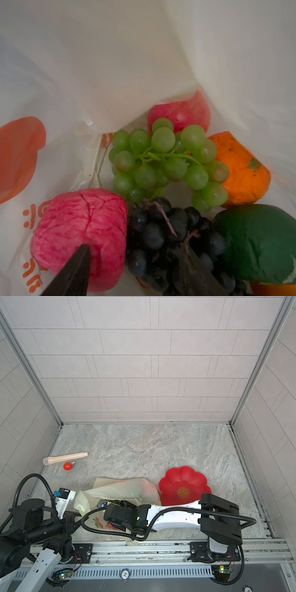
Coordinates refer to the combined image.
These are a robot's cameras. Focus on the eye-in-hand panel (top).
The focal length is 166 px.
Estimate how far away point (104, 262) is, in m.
0.10
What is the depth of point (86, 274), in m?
0.09
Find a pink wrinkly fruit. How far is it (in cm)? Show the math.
Location: (81, 228)
Edge pixels: (44, 213), (124, 254)
Apparent span = sqrt((124 - 44)^2 + (254 - 213)^2) = 90 px
Actual span ≈ 5.9 cm
Distance = focal length * actual span / apparent span = 166 * 5.9 / 90 = 10.9 cm
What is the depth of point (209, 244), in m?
0.14
